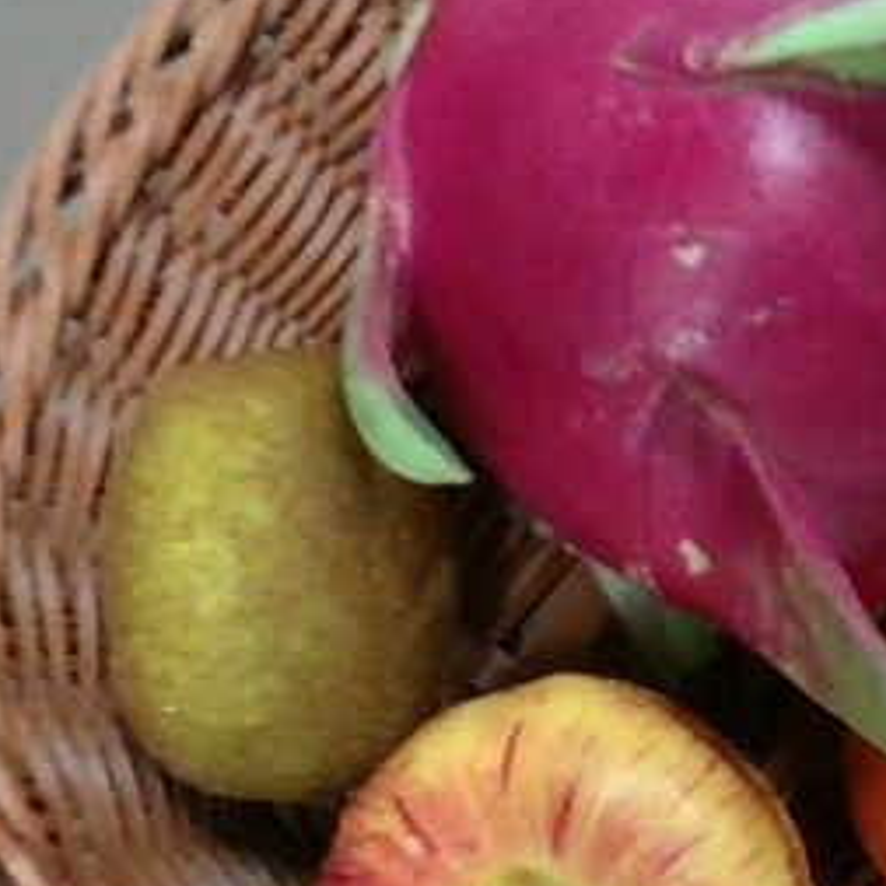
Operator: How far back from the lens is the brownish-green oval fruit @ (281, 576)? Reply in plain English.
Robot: It's about 18.5 centimetres away.
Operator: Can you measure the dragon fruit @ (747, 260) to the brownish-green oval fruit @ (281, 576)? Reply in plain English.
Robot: It comes to 7.5 centimetres.
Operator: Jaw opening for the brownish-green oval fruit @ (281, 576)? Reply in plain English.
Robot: It measures about 5.1 centimetres.
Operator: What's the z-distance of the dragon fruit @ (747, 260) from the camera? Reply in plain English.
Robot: Maybe 15.4 centimetres.
